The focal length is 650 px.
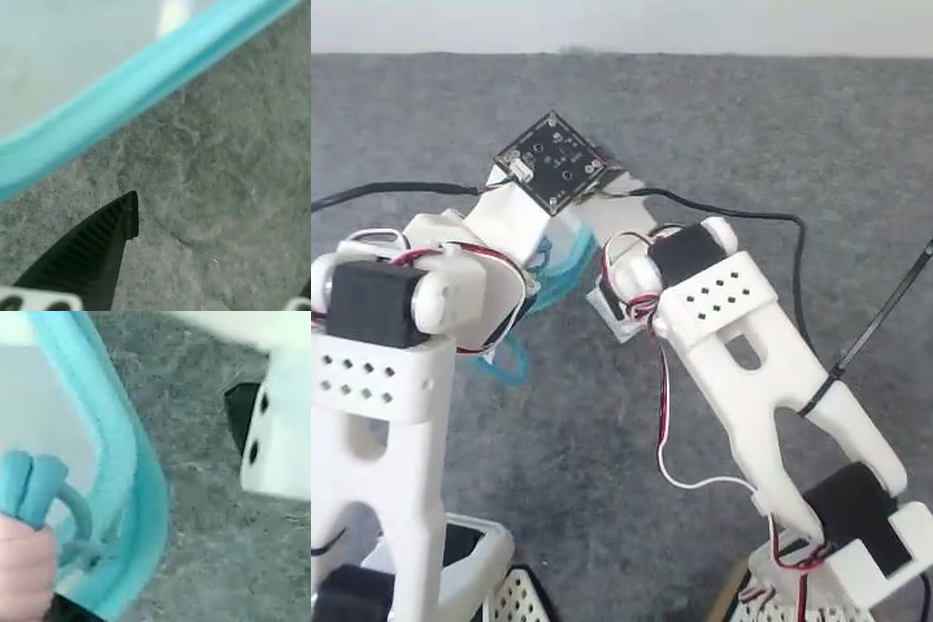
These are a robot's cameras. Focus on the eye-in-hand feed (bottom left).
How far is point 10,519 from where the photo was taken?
0.396ft

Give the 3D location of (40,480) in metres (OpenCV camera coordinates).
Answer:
(-0.022, 0.002, 0.124)

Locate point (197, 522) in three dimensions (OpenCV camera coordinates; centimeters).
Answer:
(1.7, 2.3, 27.7)

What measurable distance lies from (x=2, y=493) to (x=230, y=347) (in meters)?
0.18

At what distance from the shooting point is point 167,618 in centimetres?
27.6

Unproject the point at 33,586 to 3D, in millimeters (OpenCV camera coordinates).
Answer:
(-22, 22, 120)

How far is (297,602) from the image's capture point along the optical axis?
10.66 inches

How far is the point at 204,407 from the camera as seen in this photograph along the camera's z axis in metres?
0.28

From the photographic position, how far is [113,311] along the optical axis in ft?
0.95

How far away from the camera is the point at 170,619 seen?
0.28 metres

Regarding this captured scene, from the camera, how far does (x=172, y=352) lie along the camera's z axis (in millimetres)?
284

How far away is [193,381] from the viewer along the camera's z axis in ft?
0.93

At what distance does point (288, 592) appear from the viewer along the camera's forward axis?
271mm

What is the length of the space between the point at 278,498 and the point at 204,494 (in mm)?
29
